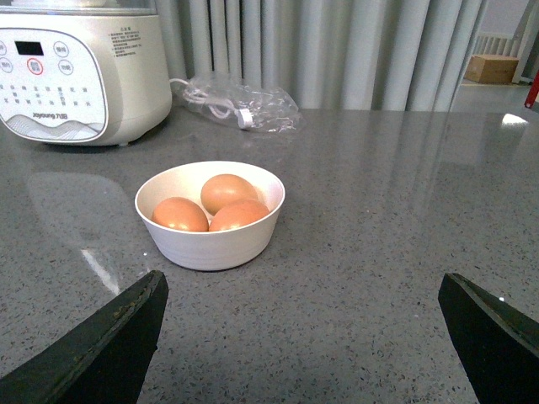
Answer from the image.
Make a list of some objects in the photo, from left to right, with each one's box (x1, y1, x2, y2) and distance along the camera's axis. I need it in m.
- white kitchen appliance: [0, 0, 172, 146], 0.388 m
- white bowl: [135, 161, 286, 271], 0.236 m
- brown egg: [152, 197, 209, 231], 0.254 m
- clear plastic bag: [171, 72, 305, 133], 0.589 m
- brown egg: [200, 173, 258, 215], 0.289 m
- brown egg: [209, 199, 270, 231], 0.250 m

